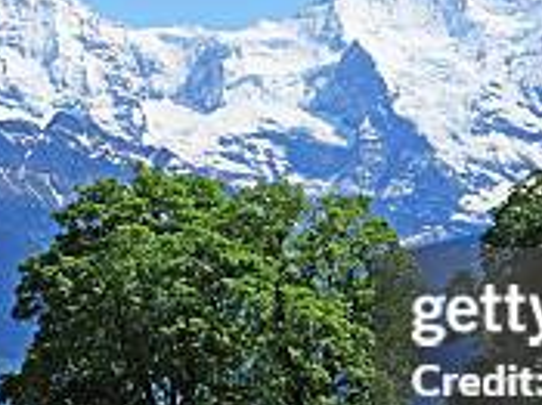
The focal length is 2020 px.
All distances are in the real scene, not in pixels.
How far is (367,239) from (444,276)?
13.1ft

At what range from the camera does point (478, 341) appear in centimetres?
7938

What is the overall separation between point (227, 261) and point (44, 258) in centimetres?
774

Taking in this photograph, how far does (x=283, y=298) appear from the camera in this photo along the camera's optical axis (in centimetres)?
7392

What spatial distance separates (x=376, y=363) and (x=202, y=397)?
7086 mm

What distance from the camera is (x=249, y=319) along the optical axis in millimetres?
72821

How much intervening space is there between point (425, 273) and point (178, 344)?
1268 centimetres

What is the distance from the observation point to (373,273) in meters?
77.9

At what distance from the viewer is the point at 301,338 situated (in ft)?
240

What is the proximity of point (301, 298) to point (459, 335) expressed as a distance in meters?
9.08

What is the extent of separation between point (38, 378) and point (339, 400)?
1117 centimetres

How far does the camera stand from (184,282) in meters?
72.1

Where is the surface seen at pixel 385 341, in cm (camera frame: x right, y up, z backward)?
(431, -525, -7619)

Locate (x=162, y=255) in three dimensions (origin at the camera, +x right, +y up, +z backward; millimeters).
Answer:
(-3939, -1916, -73189)

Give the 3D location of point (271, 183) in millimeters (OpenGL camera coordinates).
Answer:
(-4, 721, -78727)

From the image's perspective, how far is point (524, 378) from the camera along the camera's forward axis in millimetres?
77576

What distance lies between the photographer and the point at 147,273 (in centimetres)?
7249

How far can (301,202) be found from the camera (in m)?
79.0
